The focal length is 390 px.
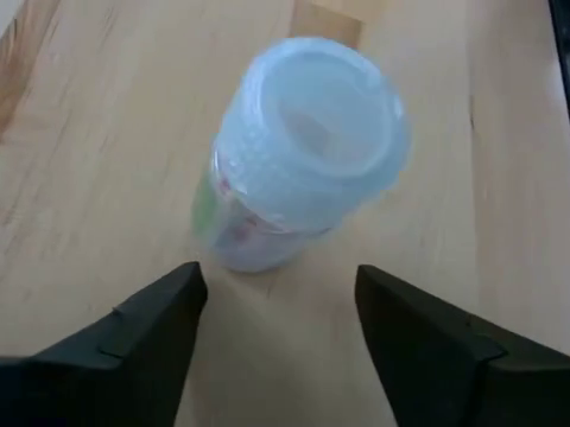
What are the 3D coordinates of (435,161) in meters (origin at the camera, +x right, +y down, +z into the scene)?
(0.056, -0.019, 0.149)

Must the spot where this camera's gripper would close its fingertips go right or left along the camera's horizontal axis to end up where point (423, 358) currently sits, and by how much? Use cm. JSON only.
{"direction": "right", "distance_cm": 2.7}

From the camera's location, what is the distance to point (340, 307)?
119 millimetres

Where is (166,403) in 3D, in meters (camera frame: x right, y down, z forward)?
(-0.024, 0.038, 0.075)

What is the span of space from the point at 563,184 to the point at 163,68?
0.532ft

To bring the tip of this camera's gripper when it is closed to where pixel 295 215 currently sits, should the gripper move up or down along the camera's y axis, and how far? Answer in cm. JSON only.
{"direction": "up", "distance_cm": 2.0}

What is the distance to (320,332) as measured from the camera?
4.50 inches

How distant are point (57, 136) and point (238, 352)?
84 mm

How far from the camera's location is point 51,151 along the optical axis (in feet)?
0.359

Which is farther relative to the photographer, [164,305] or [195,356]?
[195,356]

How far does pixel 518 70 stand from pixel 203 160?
151 millimetres

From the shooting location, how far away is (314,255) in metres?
0.122

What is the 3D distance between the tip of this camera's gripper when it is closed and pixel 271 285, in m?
0.007

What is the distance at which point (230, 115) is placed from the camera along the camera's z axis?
0.241ft

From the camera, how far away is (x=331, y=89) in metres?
0.073

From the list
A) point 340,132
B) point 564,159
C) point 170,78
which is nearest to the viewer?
point 340,132

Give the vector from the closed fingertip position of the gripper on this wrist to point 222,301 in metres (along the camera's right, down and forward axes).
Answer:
(-0.018, 0.005, -0.001)

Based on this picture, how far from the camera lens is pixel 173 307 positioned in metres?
0.077

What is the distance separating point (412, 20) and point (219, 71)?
9.4 cm

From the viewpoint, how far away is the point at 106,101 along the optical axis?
0.393 feet

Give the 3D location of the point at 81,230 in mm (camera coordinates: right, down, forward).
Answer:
(-58, 5, 104)

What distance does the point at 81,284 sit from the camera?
3.92 inches

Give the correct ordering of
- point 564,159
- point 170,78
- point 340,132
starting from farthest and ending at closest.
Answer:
point 564,159, point 170,78, point 340,132

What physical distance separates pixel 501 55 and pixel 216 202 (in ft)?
0.533

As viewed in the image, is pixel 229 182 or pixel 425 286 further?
pixel 425 286

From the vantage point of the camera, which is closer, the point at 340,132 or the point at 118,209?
the point at 340,132
